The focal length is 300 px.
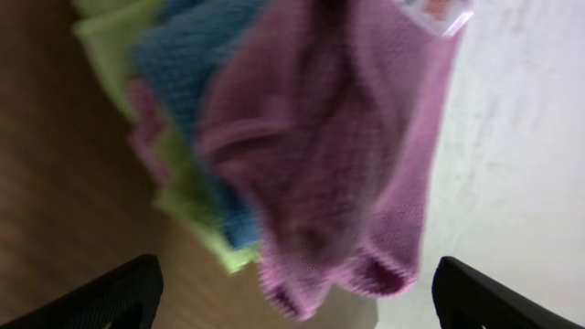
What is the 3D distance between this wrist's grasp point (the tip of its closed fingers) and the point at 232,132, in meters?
0.050

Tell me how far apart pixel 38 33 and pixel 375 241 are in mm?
172

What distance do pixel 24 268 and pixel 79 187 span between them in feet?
0.151

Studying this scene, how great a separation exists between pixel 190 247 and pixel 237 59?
178 mm

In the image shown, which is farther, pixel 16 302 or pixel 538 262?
pixel 538 262

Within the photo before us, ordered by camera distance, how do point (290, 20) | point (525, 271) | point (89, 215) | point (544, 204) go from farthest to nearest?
point (525, 271) → point (544, 204) → point (89, 215) → point (290, 20)

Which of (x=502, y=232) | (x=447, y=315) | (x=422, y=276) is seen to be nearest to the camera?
(x=447, y=315)

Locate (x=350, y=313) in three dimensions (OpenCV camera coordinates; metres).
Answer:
(0.145, 0.390, 0.779)

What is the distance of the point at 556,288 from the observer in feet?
1.492

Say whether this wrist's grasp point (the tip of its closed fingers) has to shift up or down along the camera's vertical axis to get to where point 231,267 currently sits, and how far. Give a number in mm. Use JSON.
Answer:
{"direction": "down", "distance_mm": 25}

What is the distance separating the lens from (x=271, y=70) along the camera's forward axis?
106mm

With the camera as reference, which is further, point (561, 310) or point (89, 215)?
point (561, 310)

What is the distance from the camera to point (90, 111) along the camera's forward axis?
5.84 inches

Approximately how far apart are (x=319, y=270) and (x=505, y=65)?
0.952ft

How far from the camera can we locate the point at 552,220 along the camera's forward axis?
14.67 inches

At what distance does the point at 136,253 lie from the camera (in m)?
0.197

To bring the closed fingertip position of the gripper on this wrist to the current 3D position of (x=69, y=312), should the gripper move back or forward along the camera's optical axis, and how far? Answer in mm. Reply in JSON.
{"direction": "back", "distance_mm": 36}

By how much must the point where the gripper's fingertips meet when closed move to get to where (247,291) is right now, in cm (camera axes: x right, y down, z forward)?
(-5.2, 10.5, 23.1)

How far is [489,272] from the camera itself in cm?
52.0

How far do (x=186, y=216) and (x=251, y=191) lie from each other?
4.5 centimetres

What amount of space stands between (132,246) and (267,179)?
13.9 centimetres

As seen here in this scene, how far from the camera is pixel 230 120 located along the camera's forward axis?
10.3cm

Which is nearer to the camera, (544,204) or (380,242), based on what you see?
(380,242)

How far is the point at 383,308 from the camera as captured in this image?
0.984 metres

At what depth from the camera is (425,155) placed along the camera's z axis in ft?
0.507

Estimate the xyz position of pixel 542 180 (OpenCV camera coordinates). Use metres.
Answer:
(0.288, 0.018, 0.342)

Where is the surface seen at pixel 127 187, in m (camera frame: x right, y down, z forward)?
(-0.101, 0.014, 0.177)
